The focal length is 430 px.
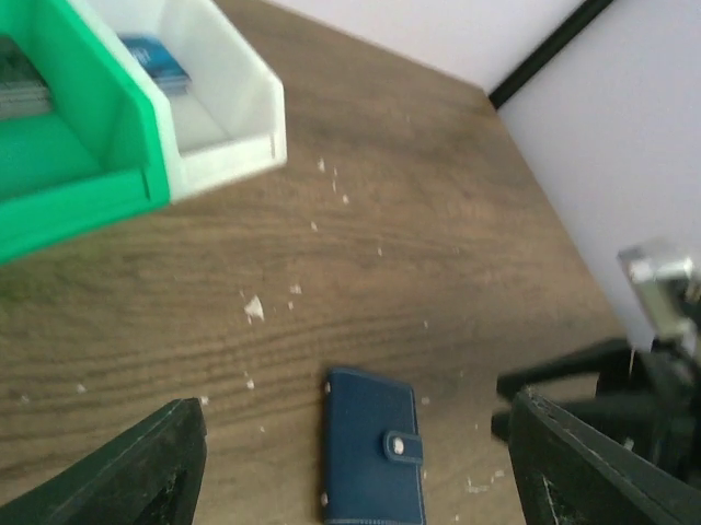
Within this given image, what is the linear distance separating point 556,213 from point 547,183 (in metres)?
0.095

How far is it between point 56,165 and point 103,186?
68 mm

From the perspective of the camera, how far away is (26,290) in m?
0.246

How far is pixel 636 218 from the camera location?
2.310ft

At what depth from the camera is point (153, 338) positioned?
27.3 cm

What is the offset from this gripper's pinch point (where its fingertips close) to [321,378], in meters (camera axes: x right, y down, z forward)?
(-0.026, 0.051, 0.232)

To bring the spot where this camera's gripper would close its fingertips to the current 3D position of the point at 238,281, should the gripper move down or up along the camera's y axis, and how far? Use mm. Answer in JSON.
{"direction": "up", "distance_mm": 23}

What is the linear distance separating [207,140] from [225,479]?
10.83 inches

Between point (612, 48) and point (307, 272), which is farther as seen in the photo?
point (612, 48)

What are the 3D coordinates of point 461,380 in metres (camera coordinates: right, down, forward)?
(0.103, 0.110, 0.412)

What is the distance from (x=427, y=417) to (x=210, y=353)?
0.190m

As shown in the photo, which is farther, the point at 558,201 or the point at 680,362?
the point at 558,201

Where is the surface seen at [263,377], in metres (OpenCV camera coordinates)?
(-0.064, 0.078, 0.301)

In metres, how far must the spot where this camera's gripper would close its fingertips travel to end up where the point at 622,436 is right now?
0.164

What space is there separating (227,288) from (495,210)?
44.1 centimetres

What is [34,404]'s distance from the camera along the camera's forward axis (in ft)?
0.731

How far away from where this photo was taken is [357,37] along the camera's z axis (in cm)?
66.8

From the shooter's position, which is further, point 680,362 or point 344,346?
point 344,346

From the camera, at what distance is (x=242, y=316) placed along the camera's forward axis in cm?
31.6

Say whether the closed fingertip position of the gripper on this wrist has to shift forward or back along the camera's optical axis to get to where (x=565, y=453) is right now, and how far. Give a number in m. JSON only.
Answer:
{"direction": "back", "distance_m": 0.028}

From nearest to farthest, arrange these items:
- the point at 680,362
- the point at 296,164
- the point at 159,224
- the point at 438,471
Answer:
the point at 680,362
the point at 159,224
the point at 438,471
the point at 296,164

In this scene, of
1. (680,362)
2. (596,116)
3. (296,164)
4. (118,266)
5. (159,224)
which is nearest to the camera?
(680,362)

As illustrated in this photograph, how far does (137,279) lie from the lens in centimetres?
28.6

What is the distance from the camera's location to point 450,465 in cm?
35.4

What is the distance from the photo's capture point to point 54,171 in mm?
287

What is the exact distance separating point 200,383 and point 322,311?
0.117 m

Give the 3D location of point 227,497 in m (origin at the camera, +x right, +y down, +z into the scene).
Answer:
(-0.075, 0.137, 0.251)
